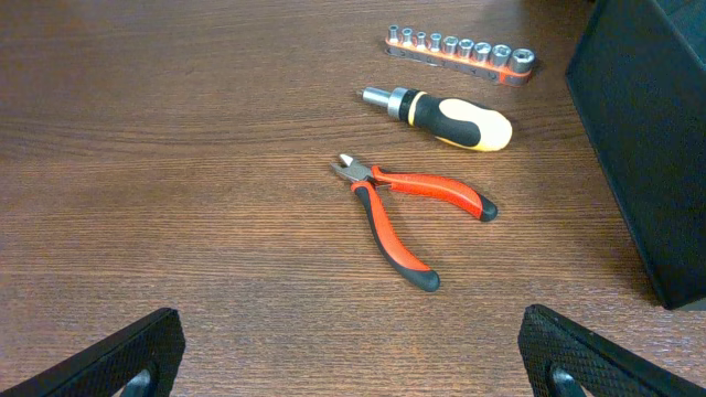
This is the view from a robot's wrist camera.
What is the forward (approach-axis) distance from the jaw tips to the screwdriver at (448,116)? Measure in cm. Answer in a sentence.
The approach depth from the fingertips to the screwdriver at (448,116) is about 16.2 cm.

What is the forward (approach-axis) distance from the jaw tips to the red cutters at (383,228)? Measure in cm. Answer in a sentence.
The approach depth from the fingertips to the red cutters at (383,228) is about 11.1 cm.

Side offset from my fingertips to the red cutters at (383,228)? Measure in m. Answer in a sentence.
The horizontal offset in the image from the tool tip to the red cutters at (383,228) is 0.018 m right.

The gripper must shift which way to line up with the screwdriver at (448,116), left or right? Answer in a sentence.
Compared with the jaws, the screwdriver at (448,116) is off to the right.

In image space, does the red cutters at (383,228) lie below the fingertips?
No.

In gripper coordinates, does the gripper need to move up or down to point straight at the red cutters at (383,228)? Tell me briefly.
The gripper should go down.

